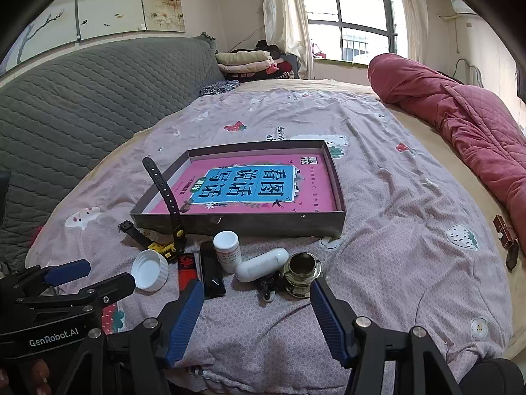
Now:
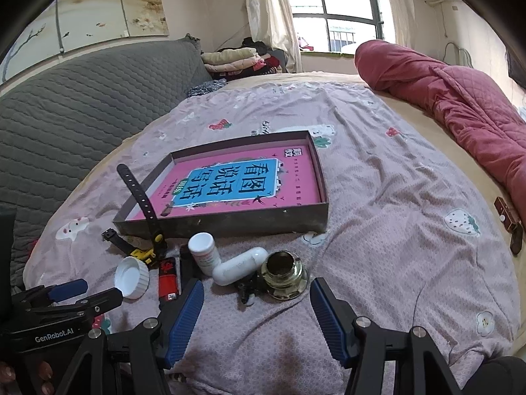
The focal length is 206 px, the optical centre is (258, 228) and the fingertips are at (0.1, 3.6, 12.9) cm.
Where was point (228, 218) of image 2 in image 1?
[249, 219]
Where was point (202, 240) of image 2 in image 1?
[227, 238]
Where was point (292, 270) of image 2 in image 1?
[312, 270]
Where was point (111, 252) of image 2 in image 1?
[126, 244]
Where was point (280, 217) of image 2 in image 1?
[298, 222]
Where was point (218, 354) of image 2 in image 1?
[242, 346]
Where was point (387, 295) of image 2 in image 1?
[394, 297]
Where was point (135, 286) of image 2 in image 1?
[155, 279]
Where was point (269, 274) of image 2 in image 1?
[292, 273]
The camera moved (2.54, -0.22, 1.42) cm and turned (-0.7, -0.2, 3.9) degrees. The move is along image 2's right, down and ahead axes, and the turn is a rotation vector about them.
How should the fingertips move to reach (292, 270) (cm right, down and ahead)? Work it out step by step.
Match in image 1: (312, 270)
Lens distortion: too large to triangulate
Estimated depth: about 16.9 cm
Right of the camera = (x - centre x) * depth / focal length = (292 - 258) * 16.9 / 206 = 2.8 cm
Down from the camera = (y - centre y) * depth / focal length = (270 - 228) * 16.9 / 206 = 3.4 cm
Offset = (right, down, depth) - fingertips = (2.8, 3.4, 16.9) - (0.1, 3.6, 12.9) = (2.7, -0.2, 4.0) cm
If I closed now, would that point be between the fingertips? no
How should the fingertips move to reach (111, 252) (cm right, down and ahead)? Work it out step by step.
Match in image 1: (126, 244)
Lens distortion: too large to triangulate
Estimated depth: about 25.2 cm
Right of the camera: about -22.2 cm
Down from the camera: about 3.7 cm
Offset = (right, down, depth) - fingertips = (-22.2, 3.7, 25.2) - (0.1, 3.6, 12.9) = (-22.3, 0.1, 12.3) cm
If I closed now, would that point be between the fingertips? no
